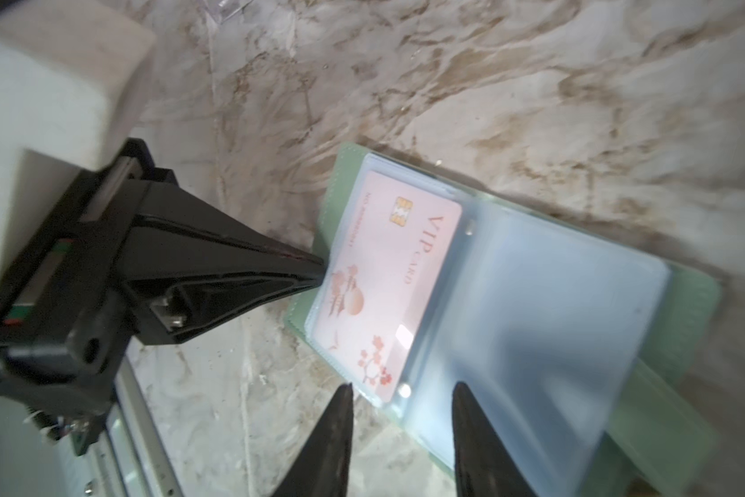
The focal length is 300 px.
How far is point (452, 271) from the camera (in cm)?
12.3
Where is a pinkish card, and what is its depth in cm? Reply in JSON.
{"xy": [386, 266], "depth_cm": 13.8}
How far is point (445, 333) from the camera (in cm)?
12.2
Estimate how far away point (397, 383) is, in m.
0.13
